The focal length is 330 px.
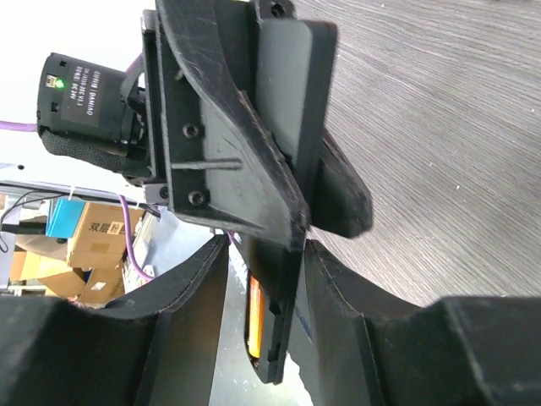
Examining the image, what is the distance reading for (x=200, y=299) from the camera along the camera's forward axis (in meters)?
0.087

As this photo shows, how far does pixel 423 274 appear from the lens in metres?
0.302

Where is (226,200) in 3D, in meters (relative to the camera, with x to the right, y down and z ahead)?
(-0.017, -0.001, 0.126)

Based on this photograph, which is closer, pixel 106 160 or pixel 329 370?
pixel 329 370

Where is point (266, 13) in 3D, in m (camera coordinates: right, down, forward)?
(-0.002, -0.084, 0.146)

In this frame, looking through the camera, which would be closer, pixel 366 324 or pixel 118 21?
pixel 366 324

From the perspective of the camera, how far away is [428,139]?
31.6 centimetres

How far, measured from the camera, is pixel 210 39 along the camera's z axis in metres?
0.130

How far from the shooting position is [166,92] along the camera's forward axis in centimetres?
14.0

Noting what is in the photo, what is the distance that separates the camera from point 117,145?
21.6cm

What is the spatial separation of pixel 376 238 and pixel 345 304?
0.288 meters

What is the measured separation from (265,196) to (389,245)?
0.267 meters

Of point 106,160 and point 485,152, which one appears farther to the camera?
point 485,152

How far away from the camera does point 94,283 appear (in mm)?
2967

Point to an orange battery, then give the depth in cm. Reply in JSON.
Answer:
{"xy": [253, 320], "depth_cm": 14.9}

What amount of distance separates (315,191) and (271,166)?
2.3 centimetres

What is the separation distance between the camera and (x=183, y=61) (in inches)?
4.81

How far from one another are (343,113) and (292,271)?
0.326 metres
